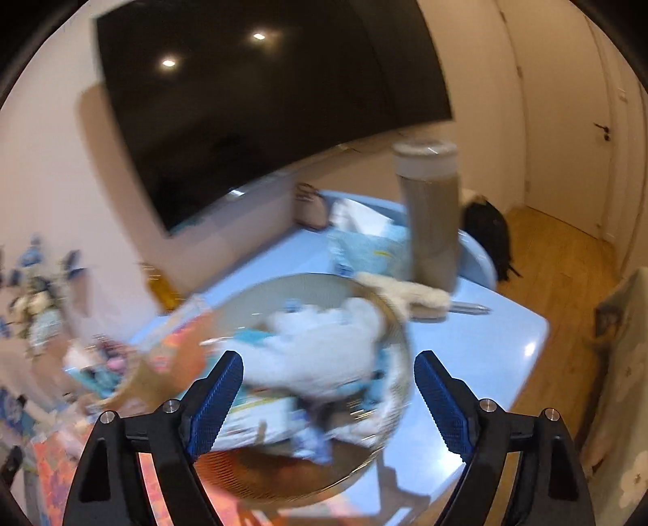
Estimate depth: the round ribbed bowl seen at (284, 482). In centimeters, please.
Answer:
19.5 cm, roughly.
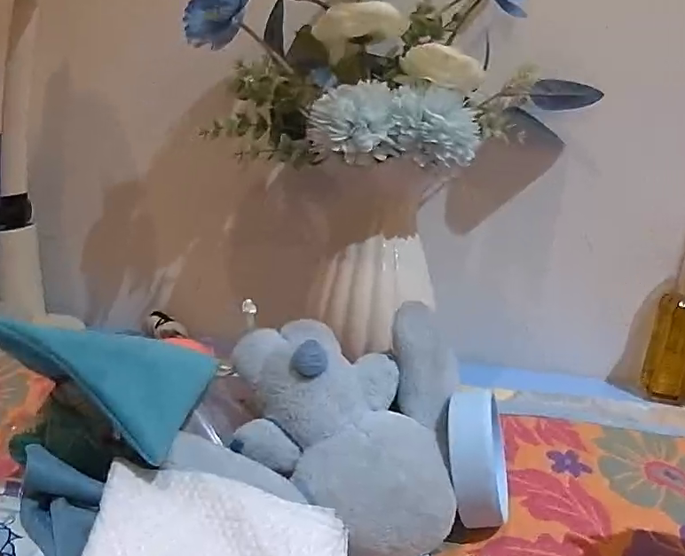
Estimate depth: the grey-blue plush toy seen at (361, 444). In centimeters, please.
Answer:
21.9 cm, roughly.
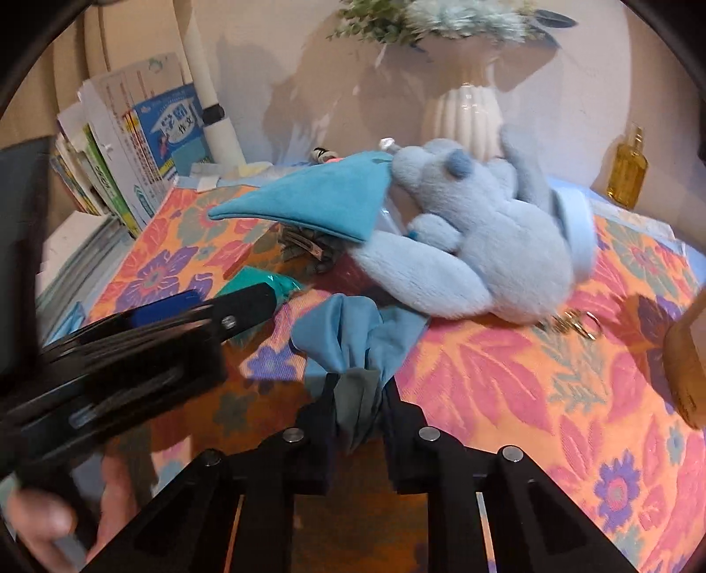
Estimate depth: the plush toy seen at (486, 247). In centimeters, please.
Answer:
12.2 cm, roughly.
